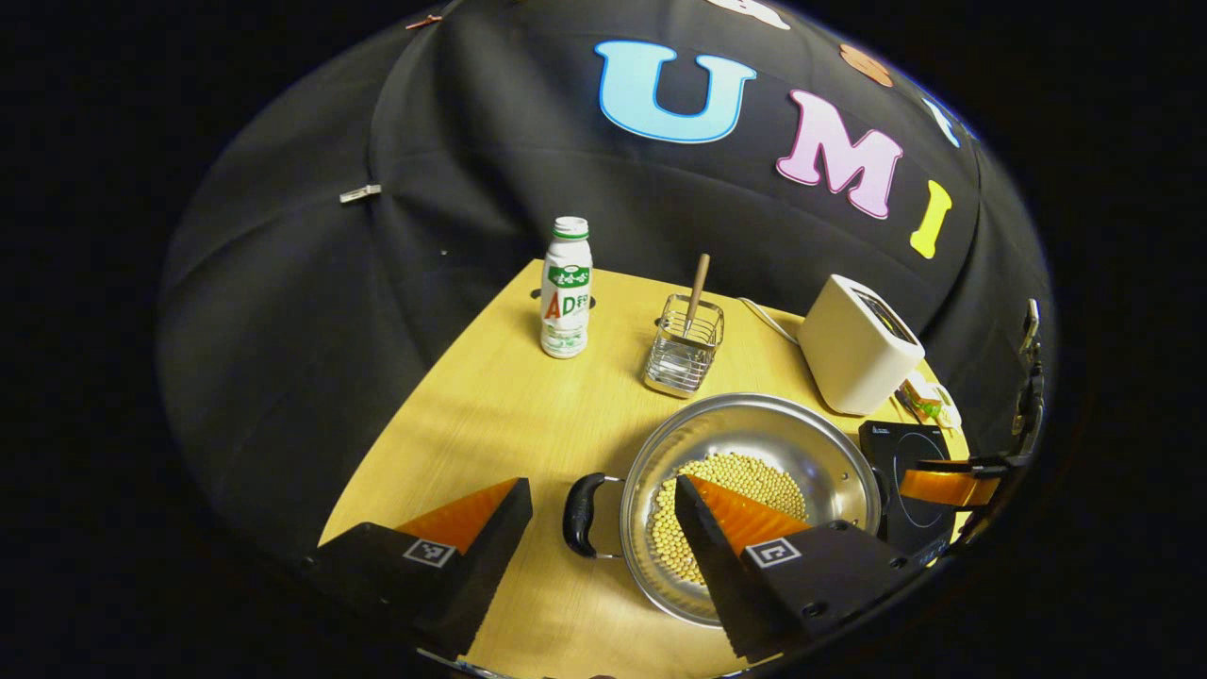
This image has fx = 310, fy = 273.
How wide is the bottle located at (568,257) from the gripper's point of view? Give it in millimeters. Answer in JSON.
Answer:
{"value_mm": 56}
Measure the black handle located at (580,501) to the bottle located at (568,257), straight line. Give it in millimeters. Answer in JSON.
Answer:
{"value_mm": 266}
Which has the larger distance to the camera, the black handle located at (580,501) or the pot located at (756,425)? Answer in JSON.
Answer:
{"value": "pot"}
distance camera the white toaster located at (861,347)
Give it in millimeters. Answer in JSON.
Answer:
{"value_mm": 321}
